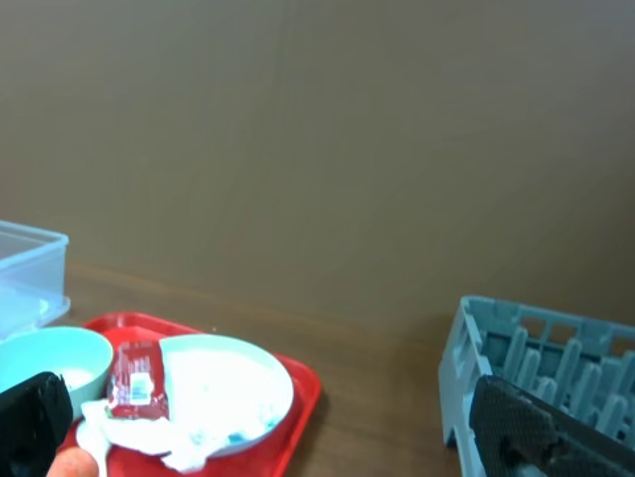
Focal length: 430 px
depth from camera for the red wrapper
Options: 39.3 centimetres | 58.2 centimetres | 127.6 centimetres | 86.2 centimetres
39.3 centimetres
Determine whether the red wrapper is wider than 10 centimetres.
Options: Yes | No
No
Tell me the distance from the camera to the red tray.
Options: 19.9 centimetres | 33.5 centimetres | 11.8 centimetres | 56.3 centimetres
56.3 centimetres
